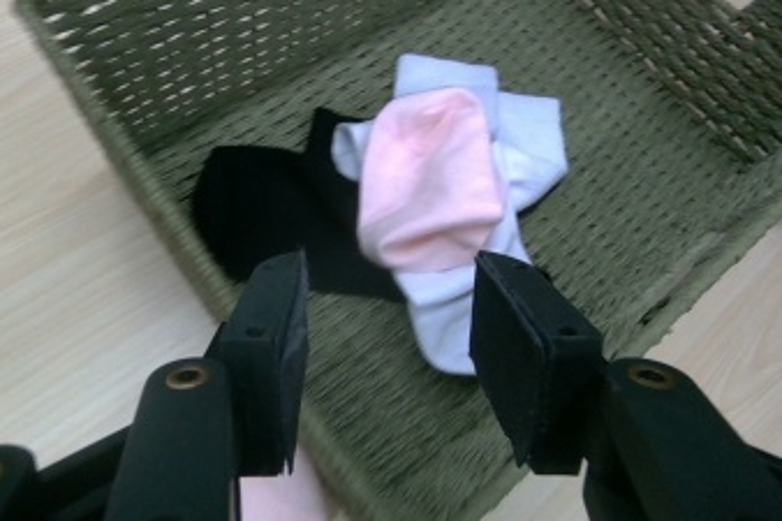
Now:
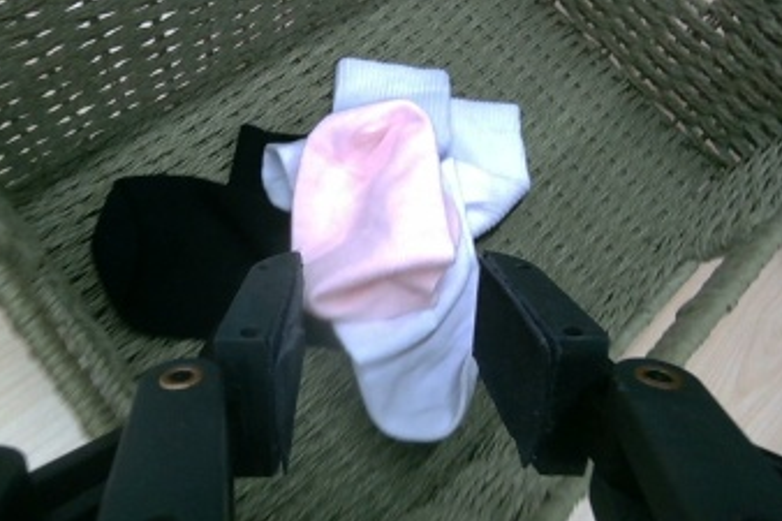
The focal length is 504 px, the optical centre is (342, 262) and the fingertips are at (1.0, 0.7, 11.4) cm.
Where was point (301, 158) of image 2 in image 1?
[370, 134]
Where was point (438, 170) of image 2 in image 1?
[489, 146]
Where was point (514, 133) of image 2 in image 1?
[554, 124]
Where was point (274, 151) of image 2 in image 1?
[345, 129]
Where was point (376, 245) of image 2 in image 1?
[435, 205]
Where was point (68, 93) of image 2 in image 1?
[178, 74]
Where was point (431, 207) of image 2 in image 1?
[483, 175]
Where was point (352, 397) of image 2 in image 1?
[406, 341]
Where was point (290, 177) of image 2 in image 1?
[359, 150]
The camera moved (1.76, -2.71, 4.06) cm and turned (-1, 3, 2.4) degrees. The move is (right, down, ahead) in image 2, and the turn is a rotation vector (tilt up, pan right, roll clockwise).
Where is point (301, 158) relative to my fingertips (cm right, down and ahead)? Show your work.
In image 1: (370, 134)
Lens distortion: small
Corrected for the turn = (370, 134) rotated by (1, -3, -2.4) degrees = (338, 124)
Shift in x = 338 - 301 = 37 px
Pixels from centre = 338 - 342 = -4 px
Depth = (focal length · move right - pixels from centre · move ahead) / shift = (504 · 1.76 - (-4) · 4.06) / 37 = (887.04 - (-16.24)) / 37 = 903.28 / 37 = 24.4 cm
Right of the camera = (x - centre x) · depth / focal length = (301 - 342) · 24.4 / 504 = -2.0 cm
Down from the camera = (y - centre y) · depth / focal length = (158 - 262) · 24.4 / 504 = -5.0 cm
From the fingertips = (right, down, depth) - fingertips = (-2.0, -5.0, 24.4) - (1.0, 0.7, 11.4) = (-3.0, -5.7, 13.0) cm
Between the fingers? no
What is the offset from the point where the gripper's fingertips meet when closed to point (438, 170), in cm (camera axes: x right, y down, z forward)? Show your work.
In image 1: (489, 146)
Lens distortion: small
Corrected for the turn = (489, 146) rotated by (1, -3, -2.4) degrees = (456, 133)
Shift in y = 133 - 170 = -37 px
Pixels from centre = 133 - 262 = -129 px
Depth = (focal length · move down - pixels from centre · move ahead) / shift = (504 · (-2.71) - (-129) · 4.06) / (-37) = (-1365.84 - (-523.74)) / (-37) = -842.1 / (-37) = 22.8 cm
Right of the camera = (x - centre x) · depth / focal length = (438 - 342) · 22.8 / 504 = 4.3 cm
Down from the camera = (y - centre y) · depth / focal length = (170 - 262) · 22.8 / 504 = -4.2 cm
From the fingertips = (right, down, depth) - fingertips = (4.3, -4.2, 22.8) - (1.0, 0.7, 11.4) = (3.3, -4.9, 11.4) cm
Between the fingers? no
